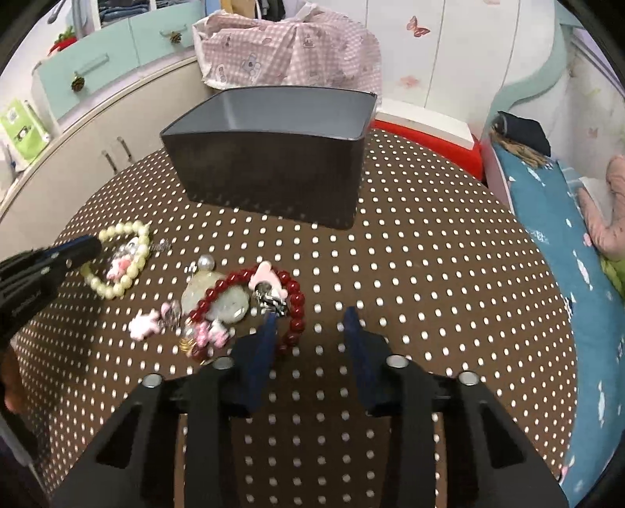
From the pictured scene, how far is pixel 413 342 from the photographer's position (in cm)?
11.9

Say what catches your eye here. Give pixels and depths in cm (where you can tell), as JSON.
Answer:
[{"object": "jade pendant", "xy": [231, 307], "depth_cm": 12.7}, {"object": "red stool", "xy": [456, 155], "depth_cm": 92.9}, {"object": "dark red bead bracelet", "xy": [291, 308]}, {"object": "dark open box", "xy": [273, 156], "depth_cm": 12.8}]

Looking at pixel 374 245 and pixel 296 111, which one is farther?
pixel 296 111

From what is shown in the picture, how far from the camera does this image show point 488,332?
11.7 cm

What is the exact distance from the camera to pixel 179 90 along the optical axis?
0.65 metres

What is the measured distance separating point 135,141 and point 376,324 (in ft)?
2.98

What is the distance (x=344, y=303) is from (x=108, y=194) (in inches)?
11.81

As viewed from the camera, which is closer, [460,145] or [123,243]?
[123,243]

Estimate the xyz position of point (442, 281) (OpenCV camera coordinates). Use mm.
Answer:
(87, 14, 139)

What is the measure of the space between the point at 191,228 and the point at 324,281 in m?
0.11

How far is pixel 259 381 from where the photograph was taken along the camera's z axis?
0.242 ft

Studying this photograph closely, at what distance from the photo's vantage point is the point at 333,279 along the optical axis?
0.14 m

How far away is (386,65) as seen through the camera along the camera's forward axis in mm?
973

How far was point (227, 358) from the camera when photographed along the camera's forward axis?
76 millimetres

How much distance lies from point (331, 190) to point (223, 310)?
3.64 inches

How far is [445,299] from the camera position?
13.2 cm

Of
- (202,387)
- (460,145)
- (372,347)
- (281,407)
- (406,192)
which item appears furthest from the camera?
(460,145)

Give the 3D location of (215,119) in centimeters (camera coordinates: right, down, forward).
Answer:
(-8.7, -13.2, 18.6)
